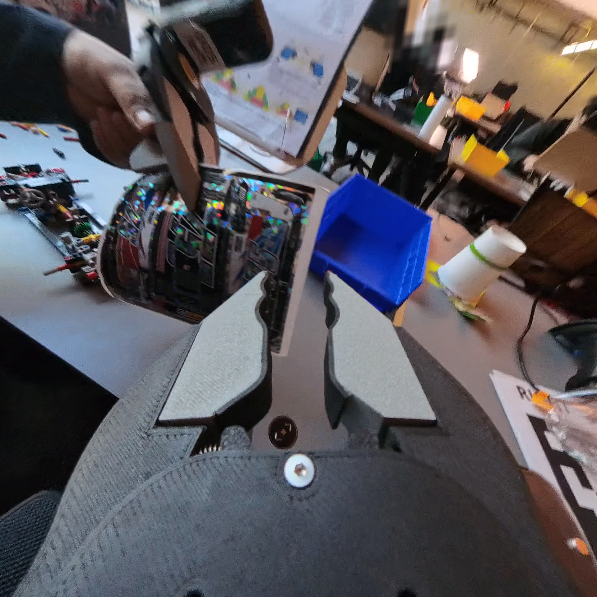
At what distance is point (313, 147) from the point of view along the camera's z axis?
0.60 metres

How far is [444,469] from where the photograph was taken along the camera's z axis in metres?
0.05

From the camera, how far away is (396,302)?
43.1 cm

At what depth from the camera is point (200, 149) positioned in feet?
0.73

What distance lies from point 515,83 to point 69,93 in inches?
247.19

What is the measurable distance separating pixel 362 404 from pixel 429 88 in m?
3.12

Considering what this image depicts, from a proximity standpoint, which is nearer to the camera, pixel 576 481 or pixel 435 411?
pixel 435 411

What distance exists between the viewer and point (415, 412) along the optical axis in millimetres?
65

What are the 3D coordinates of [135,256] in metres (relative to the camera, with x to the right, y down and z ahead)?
(-0.146, -0.037, 0.224)

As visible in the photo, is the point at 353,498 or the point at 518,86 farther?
the point at 518,86

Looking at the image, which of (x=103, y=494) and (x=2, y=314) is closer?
(x=103, y=494)

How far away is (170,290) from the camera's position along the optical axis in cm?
22.6

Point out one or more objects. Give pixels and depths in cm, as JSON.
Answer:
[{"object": "paper cup", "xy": [478, 261], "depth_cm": 42.7}, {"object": "blue bin", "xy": [371, 239], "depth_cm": 63.1}, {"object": "sticker sheet", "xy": [200, 245], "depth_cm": 20.7}, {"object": "toy brick model", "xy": [48, 200], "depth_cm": 35.0}]

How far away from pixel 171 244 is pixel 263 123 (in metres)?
0.54

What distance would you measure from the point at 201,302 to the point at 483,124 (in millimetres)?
4281

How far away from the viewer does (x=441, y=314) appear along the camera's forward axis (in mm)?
416

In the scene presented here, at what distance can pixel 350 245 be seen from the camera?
0.58 m

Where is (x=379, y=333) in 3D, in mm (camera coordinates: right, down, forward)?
(29, 13, 90)
